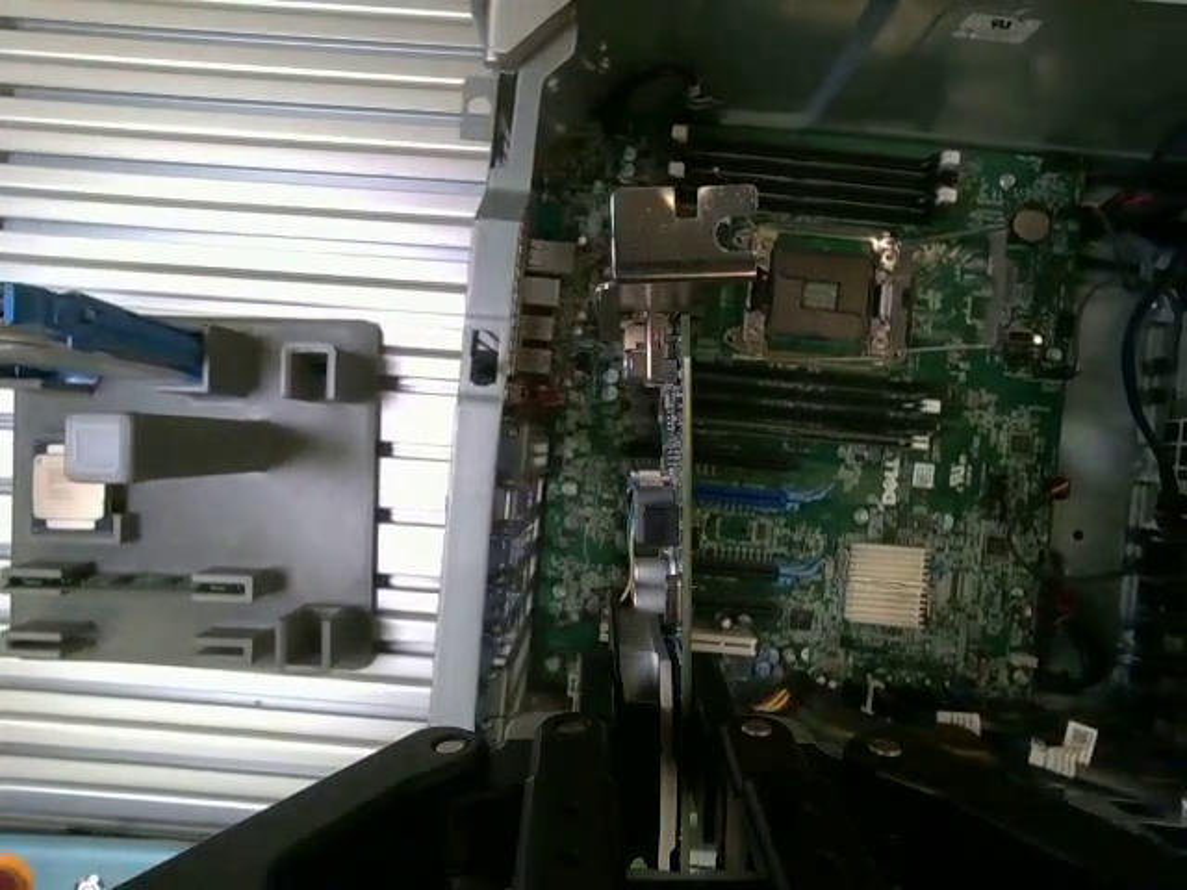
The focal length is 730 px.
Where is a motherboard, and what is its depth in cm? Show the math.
Pixel: (872, 390)
Edges: (549, 409), (1059, 418)
Size in the image = √((1059 - 549)² + (418 - 409)²) = 510 px
Actual size ≈ 28.6 cm
Distance from the camera = focal length · actual size / size in the image = 730 · 28.6 / 510 = 40.9 cm
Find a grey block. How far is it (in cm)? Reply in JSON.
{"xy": [290, 527], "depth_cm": 43.3}
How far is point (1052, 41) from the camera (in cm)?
30.3
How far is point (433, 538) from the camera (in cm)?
43.7
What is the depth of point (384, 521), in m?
0.437
